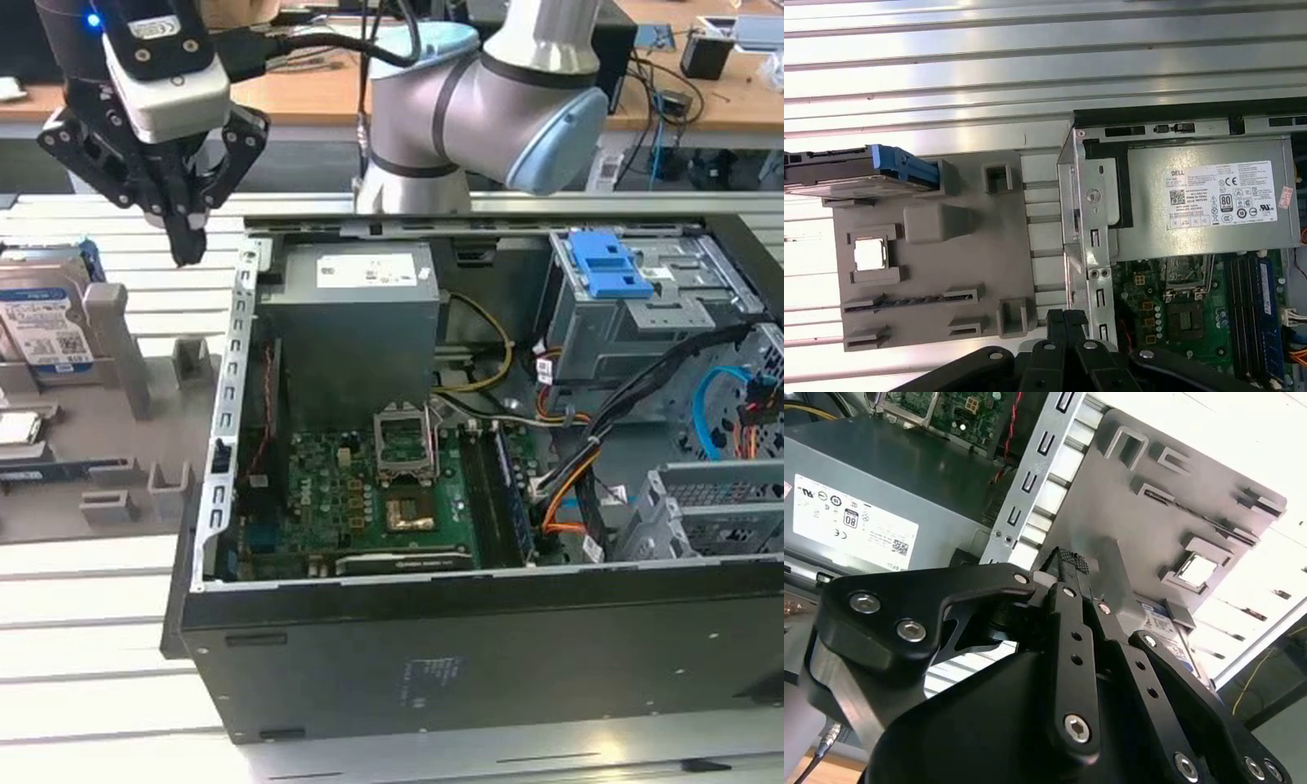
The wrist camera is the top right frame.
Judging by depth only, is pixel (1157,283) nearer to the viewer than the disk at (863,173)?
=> no
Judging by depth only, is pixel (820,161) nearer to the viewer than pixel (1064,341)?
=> no
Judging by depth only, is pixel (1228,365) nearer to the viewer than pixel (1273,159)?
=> no
